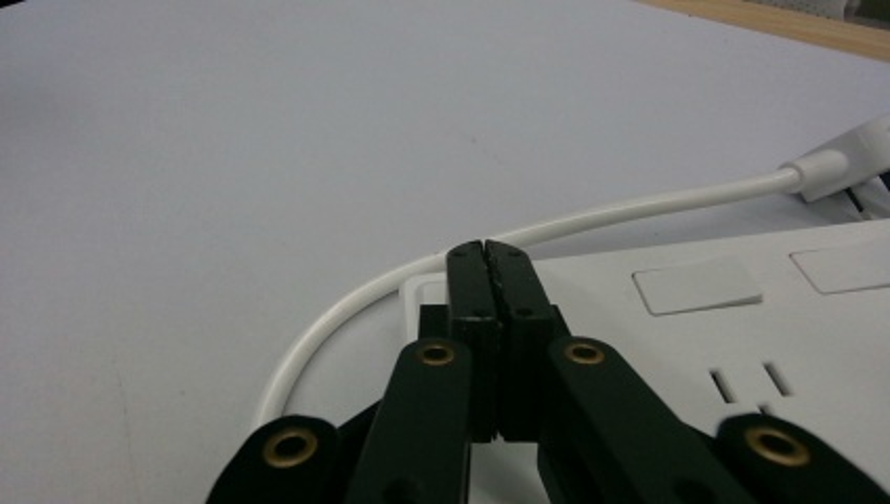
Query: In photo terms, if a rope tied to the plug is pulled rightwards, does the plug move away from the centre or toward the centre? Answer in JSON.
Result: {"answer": "away from the centre"}
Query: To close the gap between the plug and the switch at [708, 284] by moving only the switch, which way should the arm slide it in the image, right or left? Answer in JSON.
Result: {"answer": "right"}
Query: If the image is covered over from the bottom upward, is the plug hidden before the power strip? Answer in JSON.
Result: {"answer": "no"}
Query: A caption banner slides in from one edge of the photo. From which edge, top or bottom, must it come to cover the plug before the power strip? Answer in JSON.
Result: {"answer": "top"}
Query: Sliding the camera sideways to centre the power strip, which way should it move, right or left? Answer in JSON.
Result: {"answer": "right"}
